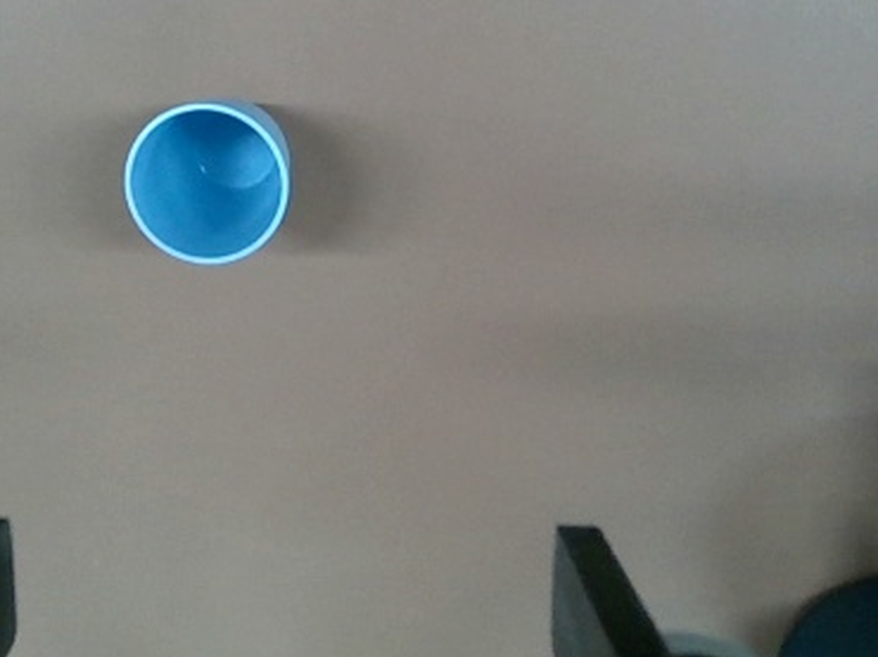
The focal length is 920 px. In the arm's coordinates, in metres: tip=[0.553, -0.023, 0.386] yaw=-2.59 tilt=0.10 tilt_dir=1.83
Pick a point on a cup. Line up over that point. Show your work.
Cup: at (207, 171)
Going straight down, the gripper lands at: (346, 175)
Offset right in the picture ≈ -0.081 m
Offset up in the picture ≈ 0.004 m
Picture right, in the arm's axes = (cos(yaw), sin(yaw)) = (cos(-2.59), sin(-2.59)) = (-0.852, -0.524)
Picture up, in the arm's axes = (-sin(yaw), cos(yaw)) = (0.524, -0.852)
Move = offset right × picture right + offset up × picture up = -0.081 × (-0.852, -0.524) + 0.004 × (0.524, -0.852) = (0.071, 0.039) m
Goal = tip + move = (0.553, -0.023) + (0.071, 0.039) = (0.624, 0.016) m
Distance to move = √(0.071² + 0.039²) = 0.081 m
Lined up before moving (within 0.02 m)? 0.081 ≥ 0.02, so no
